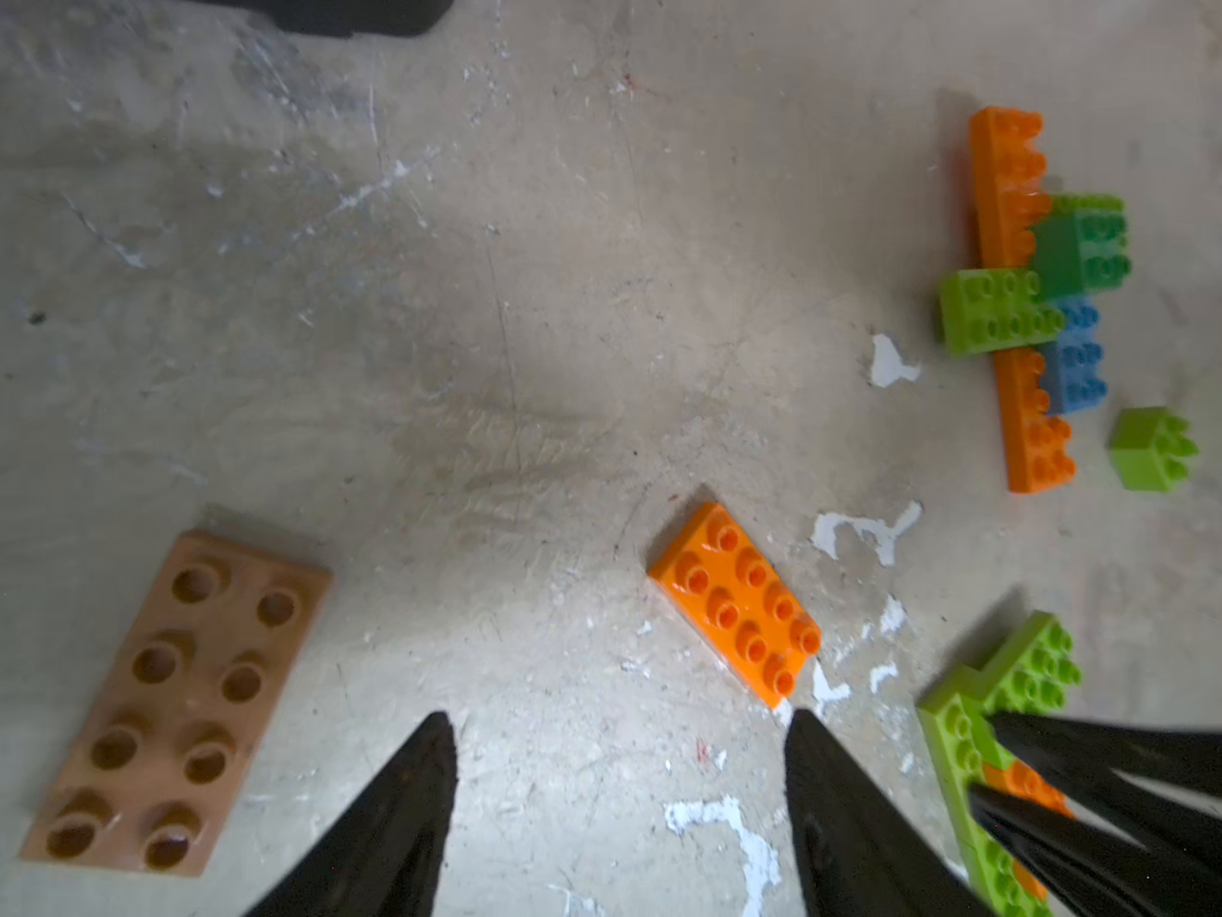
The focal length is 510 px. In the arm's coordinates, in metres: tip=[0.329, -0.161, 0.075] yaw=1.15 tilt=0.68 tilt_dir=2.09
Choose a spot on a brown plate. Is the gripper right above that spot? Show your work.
Brown plate: pixel (176, 706)
Spot straight below the gripper: (536, 647)
Offset right in the picture ≈ -0.081 m
Offset up in the picture ≈ 0.001 m
Picture right, in the arm's axes = (cos(yaw), sin(yaw)) = (cos(1.15), sin(1.15)) = (0.408, 0.913)
Picture up, in the arm's axes = (-sin(yaw), cos(yaw)) = (-0.913, 0.408)
Move = offset right · picture right + offset up · picture up = -0.081 · (0.408, 0.913) + 0.001 · (-0.913, 0.408) = (-0.034, -0.074) m
New position = tip + move = (0.329, -0.161) + (-0.034, -0.074) = (0.295, -0.235) m
Length of the move = √((-0.034)² + (-0.074)²) = 0.081 m
Lined up (within 0.02 m)? 0.081 ≥ 0.02, so no
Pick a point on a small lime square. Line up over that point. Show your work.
Small lime square: pixel (1154, 449)
Spot straight below the gripper: (536, 647)
Offset right in the picture ≈ 0.325 m
Offset up in the picture ≈ 0.059 m
Picture right, in the arm's axes = (cos(yaw), sin(yaw)) = (cos(1.15), sin(1.15)) = (0.408, 0.913)
Picture up, in the arm's axes = (-sin(yaw), cos(yaw)) = (-0.913, 0.408)
Move = offset right · picture right + offset up · picture up = 0.325 · (0.408, 0.913) + 0.059 · (-0.913, 0.408) = (0.079, 0.321) m
New position = tip + move = (0.329, -0.161) + (0.079, 0.321) = (0.408, 0.160) m
Length of the move = √(0.079² + 0.321²) = 0.331 m
Lined up before moving (within 0.02 m)? 0.331 ≥ 0.02, so no
